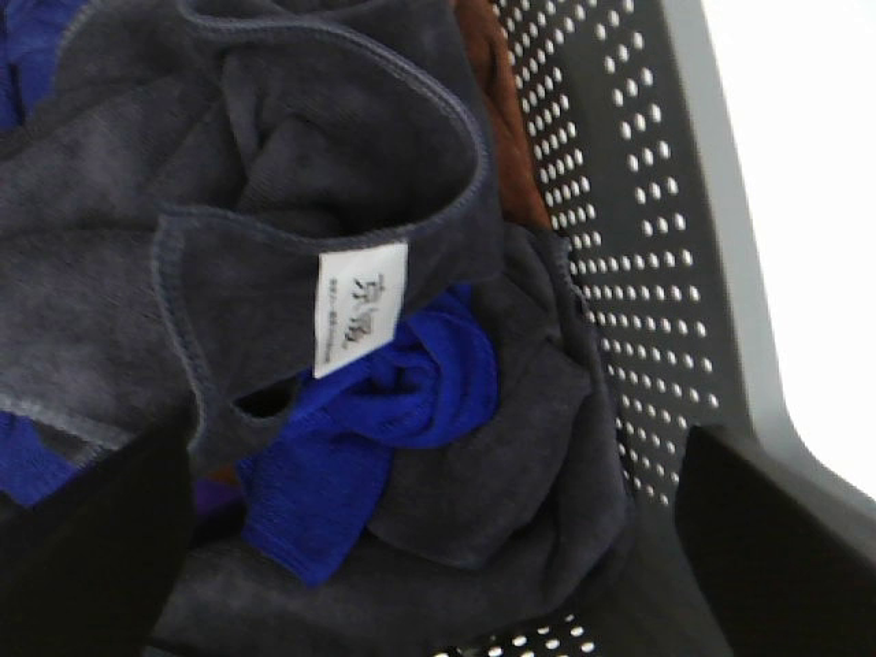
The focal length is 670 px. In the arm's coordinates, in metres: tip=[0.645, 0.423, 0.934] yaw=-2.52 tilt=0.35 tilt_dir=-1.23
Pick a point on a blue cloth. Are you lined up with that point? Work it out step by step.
Blue cloth: at (368, 424)
Going straight down, the gripper lands at: (391, 371)
Error right in the picture ≈ -0.008 m
Error up in the picture ≈ -0.020 m
Picture right, in the arm's axes = (cos(yaw), sin(yaw)) = (cos(-2.52), sin(-2.52)) = (-0.813, -0.582)
Picture up, in the arm's axes = (-sin(yaw), cos(yaw)) = (0.582, -0.813)
Move = error right · picture right + error up · picture up = -0.008 · (-0.813, -0.582) + (-0.020) · (0.582, -0.813) = (-0.005, 0.021) m
New position = tip + move = (0.645, 0.423) + (-0.005, 0.021) = (0.640, 0.444) m
Length of the move = √((-0.005)² + 0.021²) = 0.022 m
Lined up (within 0.02 m)? 0.022 ≥ 0.02, so no
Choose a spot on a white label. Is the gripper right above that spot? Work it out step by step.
White label: at (360, 304)
Going straight down, the gripper lands at: (391, 371)
Error right in the picture ≈ -0.013 m
Error up in the picture ≈ 0.028 m
Picture right, in the arm's axes = (cos(yaw), sin(yaw)) = (cos(-2.52), sin(-2.52)) = (-0.813, -0.582)
Picture up, in the arm's axes = (-sin(yaw), cos(yaw)) = (0.582, -0.813)
Move = error right · picture right + error up · picture up = -0.013 · (-0.813, -0.582) + 0.028 · (0.582, -0.813) = (0.027, -0.015) m
New position = tip + move = (0.645, 0.423) + (0.027, -0.015) = (0.672, 0.408) m
Length of the move = √(0.027² + (-0.015)²) = 0.031 m
Lined up (within 0.02 m)? 0.031 ≥ 0.02, so no
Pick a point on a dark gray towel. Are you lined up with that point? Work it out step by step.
Dark gray towel: at (273, 149)
Going straight down, the gripper lands at: (391, 371)
Error right in the picture ≈ -0.039 m
Error up in the picture ≈ 0.074 m
Picture right, in the arm's axes = (cos(yaw), sin(yaw)) = (cos(-2.52), sin(-2.52)) = (-0.813, -0.582)
Picture up, in the arm's axes = (-sin(yaw), cos(yaw)) = (0.582, -0.813)
Move = error right · picture right + error up · picture up = -0.039 · (-0.813, -0.582) + 0.074 · (0.582, -0.813) = (0.075, -0.037) m
New position = tip + move = (0.645, 0.423) + (0.075, -0.037) = (0.720, 0.386) m
Length of the move = √(0.075² + (-0.037)²) = 0.084 m
Lined up (within 0.02 m)? 0.084 ≥ 0.02, so no
